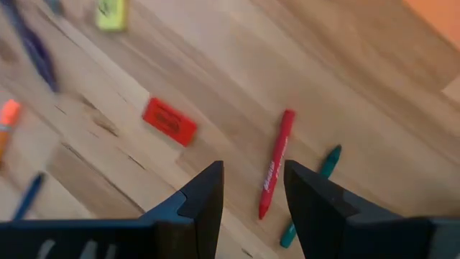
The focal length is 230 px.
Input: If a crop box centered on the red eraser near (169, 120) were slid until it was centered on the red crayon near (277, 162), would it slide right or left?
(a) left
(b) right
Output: b
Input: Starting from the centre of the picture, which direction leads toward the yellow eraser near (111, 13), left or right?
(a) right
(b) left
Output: b
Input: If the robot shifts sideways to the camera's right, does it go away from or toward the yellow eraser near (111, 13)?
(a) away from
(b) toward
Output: a
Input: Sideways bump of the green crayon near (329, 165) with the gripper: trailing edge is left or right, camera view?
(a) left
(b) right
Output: a
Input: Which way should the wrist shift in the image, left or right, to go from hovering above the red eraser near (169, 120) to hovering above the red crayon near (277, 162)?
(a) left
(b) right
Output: b
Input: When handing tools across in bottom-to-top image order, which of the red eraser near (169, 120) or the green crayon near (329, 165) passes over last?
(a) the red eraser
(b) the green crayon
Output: a
